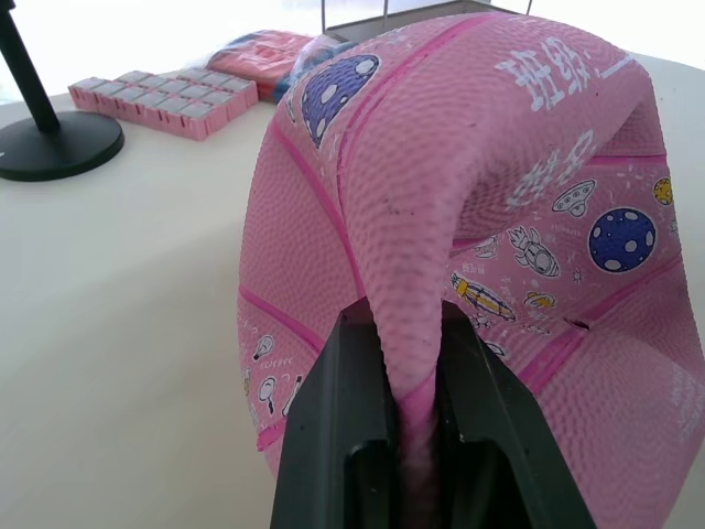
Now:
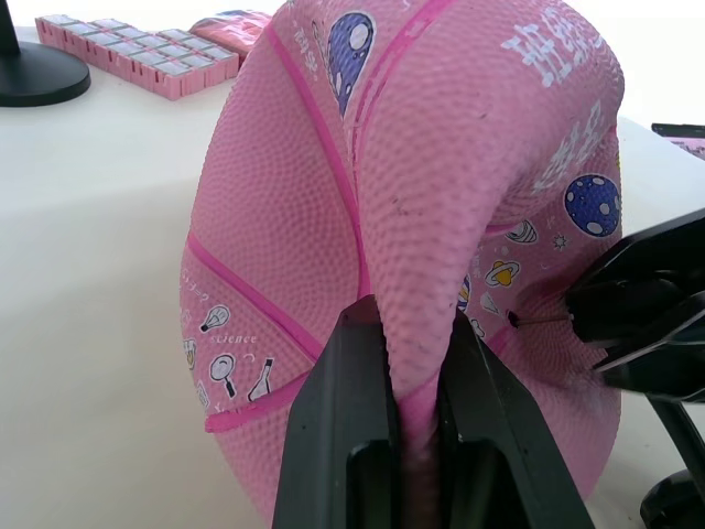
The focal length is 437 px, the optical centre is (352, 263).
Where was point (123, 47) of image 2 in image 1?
[149, 99]
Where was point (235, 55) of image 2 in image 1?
[252, 83]
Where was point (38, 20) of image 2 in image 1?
[70, 88]
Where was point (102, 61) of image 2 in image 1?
[132, 115]
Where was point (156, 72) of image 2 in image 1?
[181, 117]
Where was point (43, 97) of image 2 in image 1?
[85, 164]
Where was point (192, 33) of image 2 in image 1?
[209, 69]
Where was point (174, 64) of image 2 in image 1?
[197, 106]
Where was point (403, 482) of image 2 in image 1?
on the gripper
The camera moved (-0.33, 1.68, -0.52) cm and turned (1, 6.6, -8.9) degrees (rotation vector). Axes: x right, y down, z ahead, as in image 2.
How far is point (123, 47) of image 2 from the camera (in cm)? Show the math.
Match in image 1: (149, 99)
Lens distortion: small
With the camera's turn undone = (149, 99) rotated by (-1, -6.6, 8.9) degrees = (116, 63)
Shift in y = 63 - 47 = 16 px
Pixels from centre = 63 - 263 = -200 px
Depth = (focal length * move down - pixels from centre * move ahead) / shift = (437 * 1.68 - (-200) * (-0.52)) / 16 = (734.16 - 104) / 16 = 630.16 / 16 = 39.4 cm
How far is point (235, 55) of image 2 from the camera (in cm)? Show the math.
Match in image 1: (252, 83)
Lens distortion: small
With the camera's turn undone = (252, 83) rotated by (-1, -6.6, 8.9) degrees = (228, 69)
Shift in y = 69 - 55 = 14 px
Pixels from centre = 69 - 263 = -194 px
Depth = (focal length * move down - pixels from centre * move ahead) / shift = (437 * 1.68 - (-194) * (-0.52)) / 14 = (734.16 - 100.88) / 14 = 633.28 / 14 = 45.2 cm
